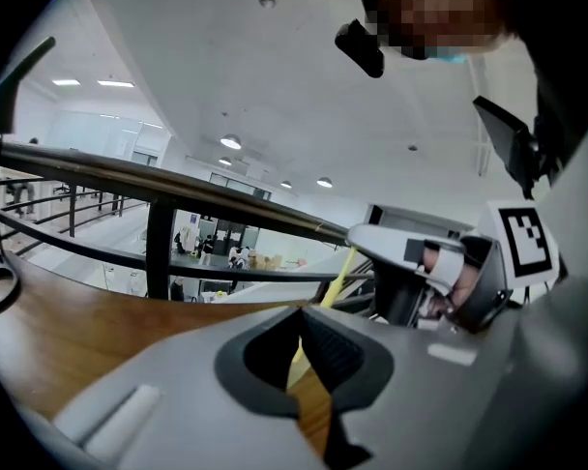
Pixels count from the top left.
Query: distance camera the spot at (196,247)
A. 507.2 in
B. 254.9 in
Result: B
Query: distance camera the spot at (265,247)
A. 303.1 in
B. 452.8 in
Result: A
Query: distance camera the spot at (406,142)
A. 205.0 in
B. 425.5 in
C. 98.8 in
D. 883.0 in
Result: C
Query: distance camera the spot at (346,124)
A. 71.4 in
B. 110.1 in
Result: B
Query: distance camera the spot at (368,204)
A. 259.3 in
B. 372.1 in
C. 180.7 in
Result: C
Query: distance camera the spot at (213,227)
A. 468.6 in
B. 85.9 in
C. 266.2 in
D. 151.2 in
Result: C
